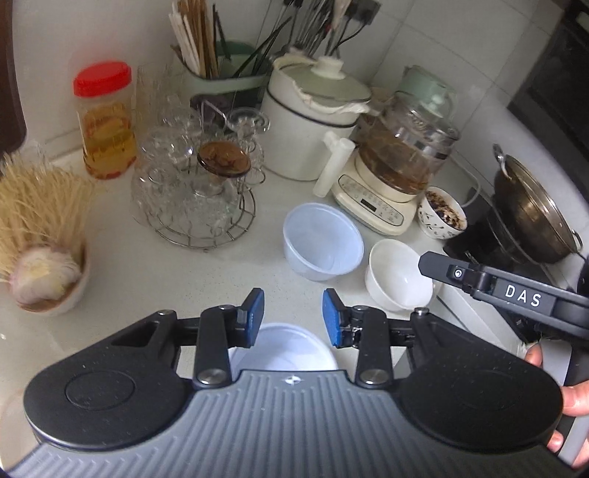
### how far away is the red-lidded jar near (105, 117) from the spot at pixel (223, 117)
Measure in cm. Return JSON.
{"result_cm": 18.2}

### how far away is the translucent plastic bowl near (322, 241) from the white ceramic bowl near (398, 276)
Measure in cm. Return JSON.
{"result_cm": 14.4}

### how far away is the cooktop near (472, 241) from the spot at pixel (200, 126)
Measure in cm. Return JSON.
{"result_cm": 64.2}

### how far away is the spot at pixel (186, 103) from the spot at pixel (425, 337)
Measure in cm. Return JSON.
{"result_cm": 38.1}

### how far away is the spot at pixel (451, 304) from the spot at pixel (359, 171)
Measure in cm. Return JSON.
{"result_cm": 33.4}

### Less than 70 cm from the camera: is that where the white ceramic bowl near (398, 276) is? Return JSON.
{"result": true}

